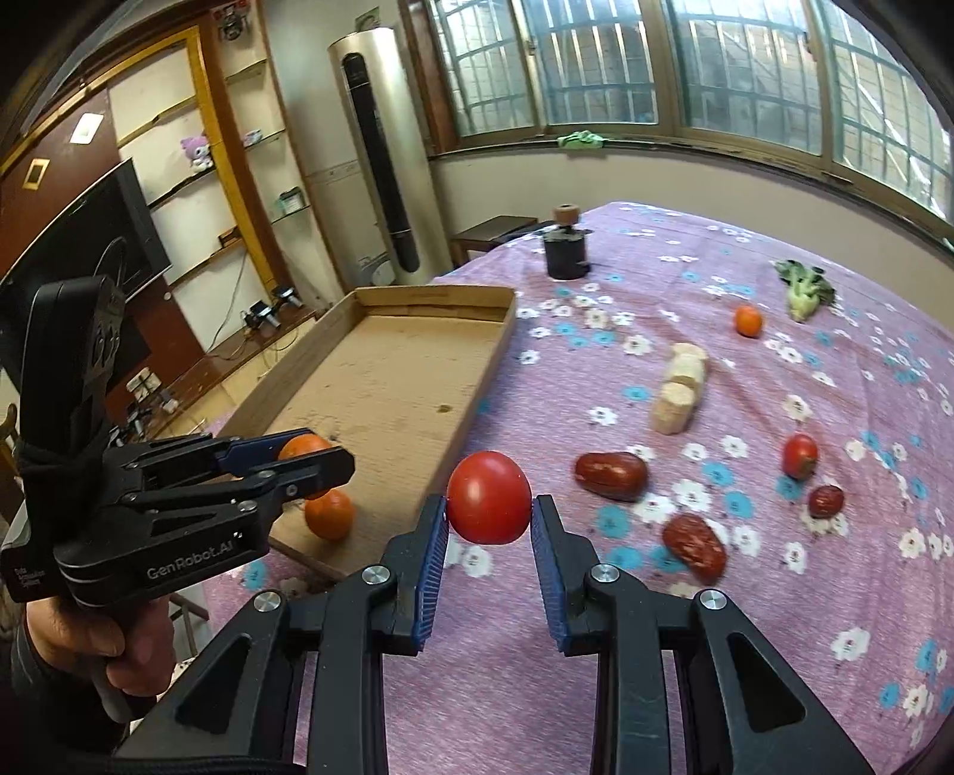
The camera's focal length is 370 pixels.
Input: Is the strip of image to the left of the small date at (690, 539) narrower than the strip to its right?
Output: no
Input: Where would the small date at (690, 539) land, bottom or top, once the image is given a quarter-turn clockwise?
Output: bottom
